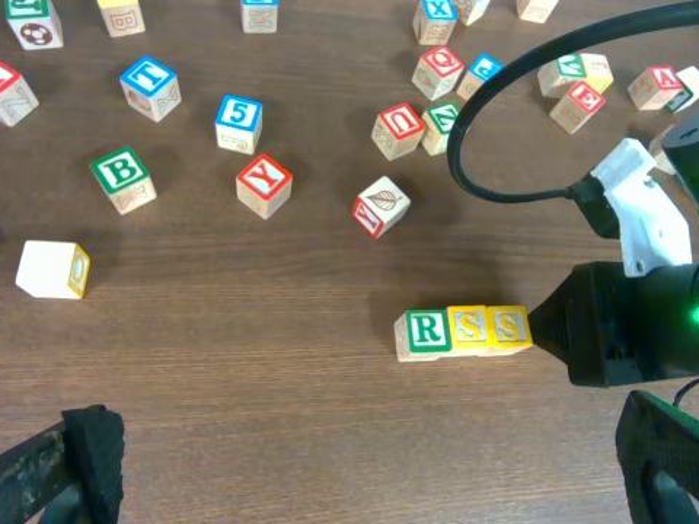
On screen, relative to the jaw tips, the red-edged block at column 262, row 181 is higher.
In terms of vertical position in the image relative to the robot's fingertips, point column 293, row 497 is further down.
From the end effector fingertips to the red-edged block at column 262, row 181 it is 27.5 centimeters.
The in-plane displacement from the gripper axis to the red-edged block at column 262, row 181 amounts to 6.7 centimeters left and 2.6 centimeters down.
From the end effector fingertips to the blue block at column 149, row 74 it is 35.7 centimeters.
